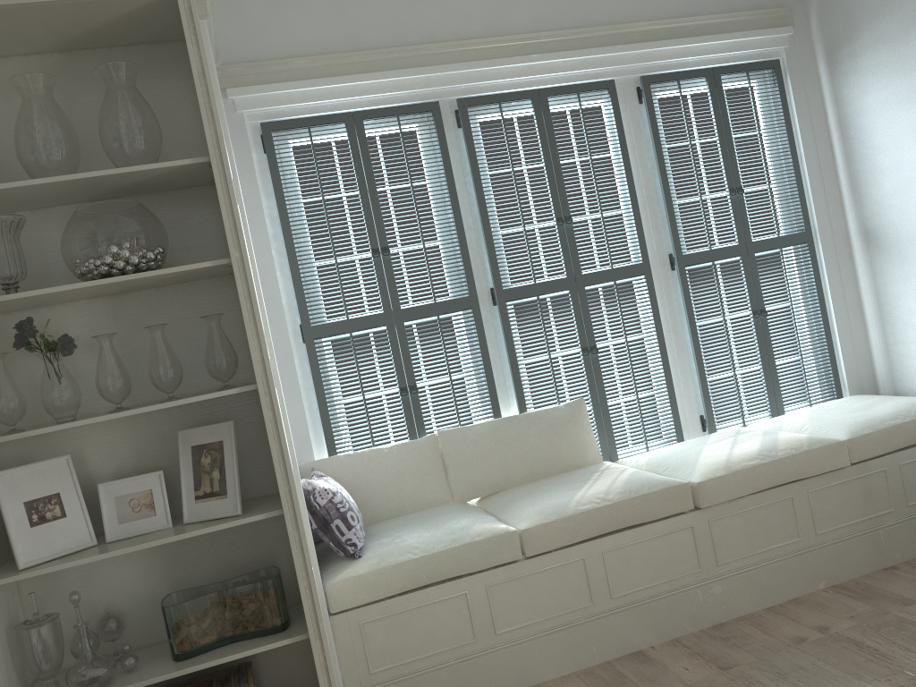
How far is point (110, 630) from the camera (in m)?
2.61
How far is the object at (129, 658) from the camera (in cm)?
252.0
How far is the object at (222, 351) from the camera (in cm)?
266.9
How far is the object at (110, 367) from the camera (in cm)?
258.1
